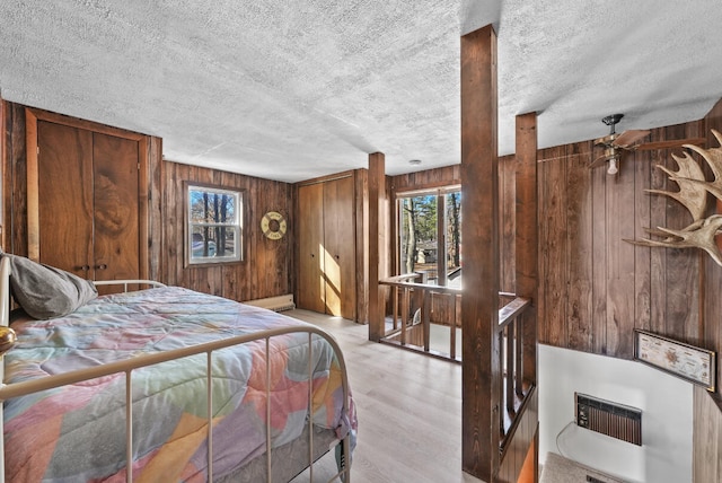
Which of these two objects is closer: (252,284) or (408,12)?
(408,12)

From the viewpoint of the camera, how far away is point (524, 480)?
234 cm

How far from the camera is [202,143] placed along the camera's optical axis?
11.0ft

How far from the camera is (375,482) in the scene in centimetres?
151

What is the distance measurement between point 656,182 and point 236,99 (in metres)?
3.98

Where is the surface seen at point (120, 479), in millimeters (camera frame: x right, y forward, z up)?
(-657, 803, -648)

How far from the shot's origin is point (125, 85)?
83.2 inches

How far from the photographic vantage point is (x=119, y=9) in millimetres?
1426

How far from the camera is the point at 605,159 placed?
108 inches

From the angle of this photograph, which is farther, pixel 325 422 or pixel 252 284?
pixel 252 284

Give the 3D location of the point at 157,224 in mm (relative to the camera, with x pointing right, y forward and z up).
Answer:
(-2202, 3182, 189)

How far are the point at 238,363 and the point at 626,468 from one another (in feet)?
13.4

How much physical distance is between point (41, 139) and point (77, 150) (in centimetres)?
23

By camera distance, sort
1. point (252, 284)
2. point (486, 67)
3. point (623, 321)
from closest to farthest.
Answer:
point (486, 67) → point (623, 321) → point (252, 284)

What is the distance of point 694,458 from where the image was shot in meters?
2.63

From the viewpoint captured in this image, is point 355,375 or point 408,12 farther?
point 355,375

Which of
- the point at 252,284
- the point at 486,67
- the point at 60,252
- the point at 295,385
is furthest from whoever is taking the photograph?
the point at 252,284

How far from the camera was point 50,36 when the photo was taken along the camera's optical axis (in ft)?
5.29

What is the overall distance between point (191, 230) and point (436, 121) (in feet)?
12.0

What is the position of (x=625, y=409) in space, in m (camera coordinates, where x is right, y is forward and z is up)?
(2.68, 2.98, -1.70)

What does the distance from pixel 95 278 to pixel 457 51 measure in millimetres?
3527

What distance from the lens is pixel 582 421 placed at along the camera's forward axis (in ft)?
10.5

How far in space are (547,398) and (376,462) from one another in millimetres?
2812
